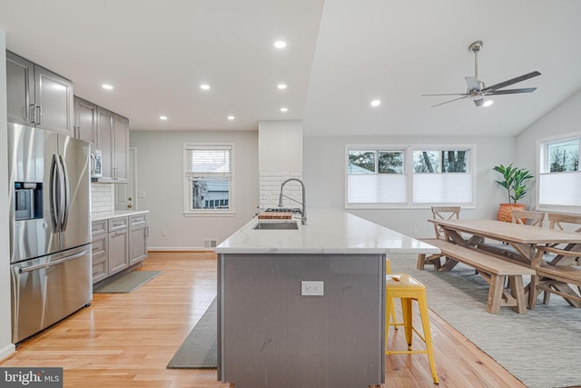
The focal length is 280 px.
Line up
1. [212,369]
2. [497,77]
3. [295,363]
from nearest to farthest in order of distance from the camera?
[295,363]
[212,369]
[497,77]

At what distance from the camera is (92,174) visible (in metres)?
3.52

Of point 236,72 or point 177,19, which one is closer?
point 177,19

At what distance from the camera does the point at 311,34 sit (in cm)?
209

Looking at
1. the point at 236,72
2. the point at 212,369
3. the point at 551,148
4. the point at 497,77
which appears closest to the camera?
the point at 212,369

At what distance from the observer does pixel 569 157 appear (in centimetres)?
496

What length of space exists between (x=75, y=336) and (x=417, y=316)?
2971 mm

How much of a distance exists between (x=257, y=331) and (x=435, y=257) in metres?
3.29

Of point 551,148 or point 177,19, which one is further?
point 551,148

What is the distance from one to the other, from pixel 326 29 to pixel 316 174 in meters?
2.91

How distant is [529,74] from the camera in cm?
279

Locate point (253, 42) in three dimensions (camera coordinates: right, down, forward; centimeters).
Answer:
(-29, -121, 222)

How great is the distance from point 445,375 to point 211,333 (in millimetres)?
1727

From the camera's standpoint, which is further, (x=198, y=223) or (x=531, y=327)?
(x=198, y=223)

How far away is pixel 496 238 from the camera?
9.74ft

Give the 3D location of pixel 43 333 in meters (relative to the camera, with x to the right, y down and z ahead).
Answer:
(-2.07, 1.17, 2.33)

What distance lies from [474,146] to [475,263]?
12.8 feet

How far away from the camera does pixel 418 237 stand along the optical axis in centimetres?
567

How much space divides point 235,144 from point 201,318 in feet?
11.3

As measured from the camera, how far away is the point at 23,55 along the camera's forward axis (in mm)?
2352

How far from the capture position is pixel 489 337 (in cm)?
221

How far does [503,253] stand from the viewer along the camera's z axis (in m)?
3.33

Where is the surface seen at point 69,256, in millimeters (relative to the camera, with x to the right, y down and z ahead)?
(-2049, 581, 2580)
